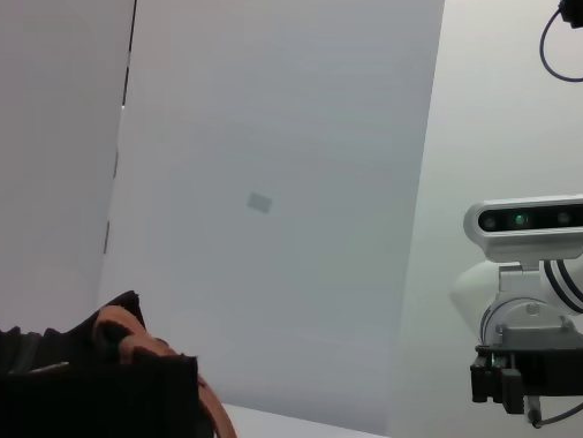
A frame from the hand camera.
**What's the depth to pixel (407, 413)? Round it.**
~85 in

**How much is the distance from pixel (159, 190) to pixel (551, 98)? Round it.**
~63 in

**Distance from pixel (303, 297) to pixel (309, 60)? Round it.**
~12 in

**farther from camera: pixel (309, 60) or pixel (551, 98)?**
pixel (551, 98)

**Pixel (303, 297) — depth? Round it.**
~36 in

**Looking at this photo, what's the depth of pixel (434, 372)? Round it.**
~84 in

